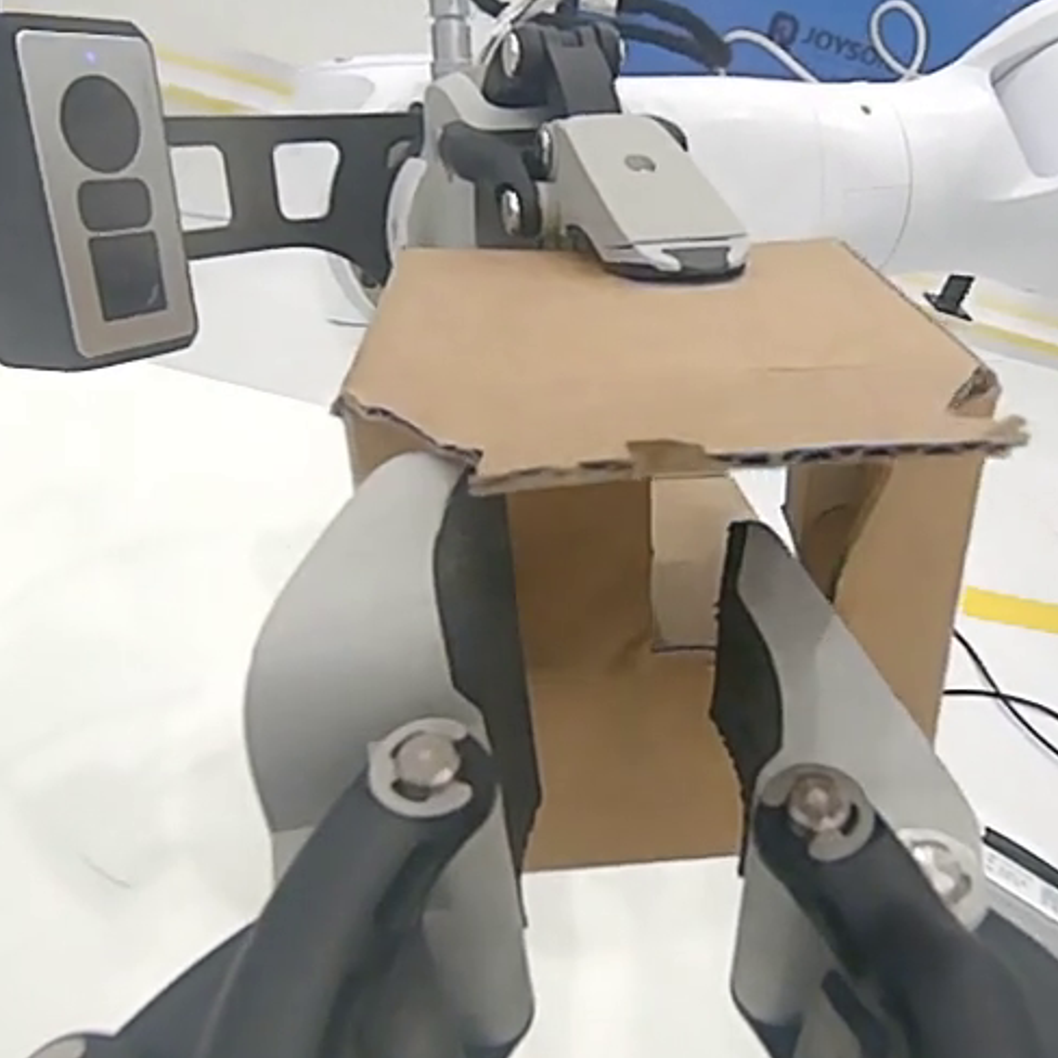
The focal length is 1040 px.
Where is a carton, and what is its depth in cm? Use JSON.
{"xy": [608, 402], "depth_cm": 12.4}
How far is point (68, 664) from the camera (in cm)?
41.2
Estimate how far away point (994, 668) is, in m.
1.804
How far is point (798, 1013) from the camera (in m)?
0.088
